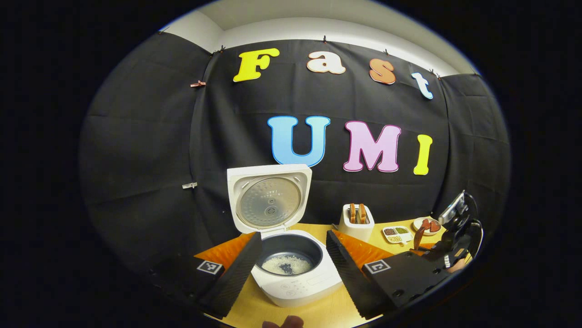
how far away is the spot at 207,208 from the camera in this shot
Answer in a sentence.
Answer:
The picture puts the spot at 207,208 at a depth of 81 cm.
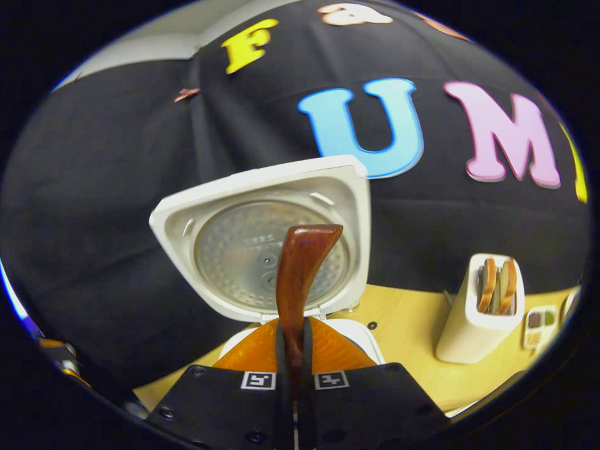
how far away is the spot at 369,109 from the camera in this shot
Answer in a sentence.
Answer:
The picture puts the spot at 369,109 at a depth of 40 cm.
